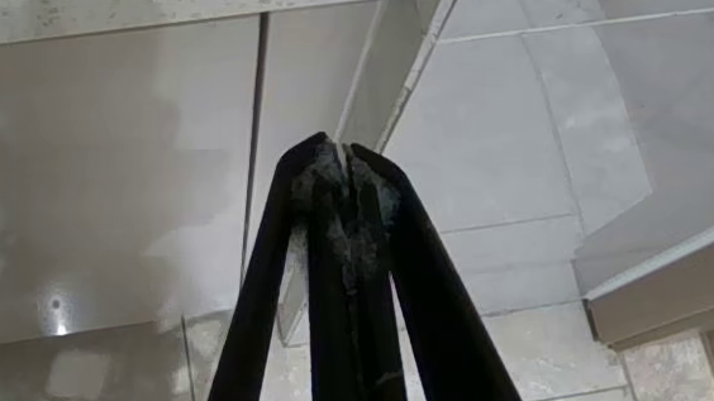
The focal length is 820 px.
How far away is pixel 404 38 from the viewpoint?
0.34m

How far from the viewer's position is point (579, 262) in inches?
34.10

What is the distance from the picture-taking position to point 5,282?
682 mm

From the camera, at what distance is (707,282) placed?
0.91 meters

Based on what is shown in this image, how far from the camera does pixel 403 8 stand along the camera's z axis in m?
0.33

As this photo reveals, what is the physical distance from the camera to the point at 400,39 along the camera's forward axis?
13.51 inches

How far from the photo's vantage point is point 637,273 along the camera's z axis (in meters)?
0.99

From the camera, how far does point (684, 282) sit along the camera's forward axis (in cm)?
94.1
